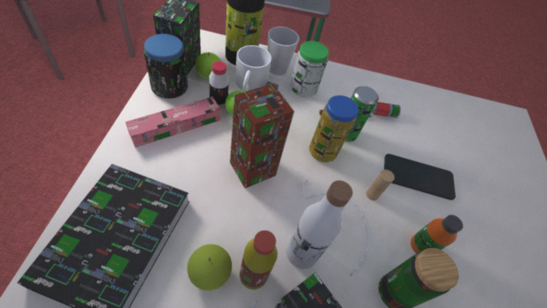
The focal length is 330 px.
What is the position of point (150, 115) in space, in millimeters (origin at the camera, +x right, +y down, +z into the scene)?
(-257, -80, 692)

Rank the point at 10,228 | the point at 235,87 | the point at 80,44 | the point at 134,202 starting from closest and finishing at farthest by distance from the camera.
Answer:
1. the point at 134,202
2. the point at 235,87
3. the point at 10,228
4. the point at 80,44

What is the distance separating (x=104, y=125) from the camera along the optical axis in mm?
1582

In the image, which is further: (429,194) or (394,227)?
(429,194)

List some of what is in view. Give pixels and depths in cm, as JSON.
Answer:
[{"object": "bottle", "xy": [318, 227], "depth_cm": 46.8}, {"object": "box", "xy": [259, 133], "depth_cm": 53.4}, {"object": "book", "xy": [108, 242], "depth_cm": 53.5}]

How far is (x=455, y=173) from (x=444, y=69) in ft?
5.84

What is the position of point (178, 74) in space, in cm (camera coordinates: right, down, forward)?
(-20.9, -17.5, 72.8)

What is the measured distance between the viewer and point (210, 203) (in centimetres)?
63.8

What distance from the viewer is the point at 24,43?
1.82 metres

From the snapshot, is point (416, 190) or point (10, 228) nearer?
point (416, 190)

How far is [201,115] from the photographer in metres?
0.71

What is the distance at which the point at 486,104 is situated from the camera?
0.94m

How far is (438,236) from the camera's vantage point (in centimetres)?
57.8

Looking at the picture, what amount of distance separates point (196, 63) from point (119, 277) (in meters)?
0.51

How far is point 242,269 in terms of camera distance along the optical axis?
51.5 centimetres

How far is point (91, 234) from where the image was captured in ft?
1.76

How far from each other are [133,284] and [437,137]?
74.8cm

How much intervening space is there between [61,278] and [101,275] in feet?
0.18
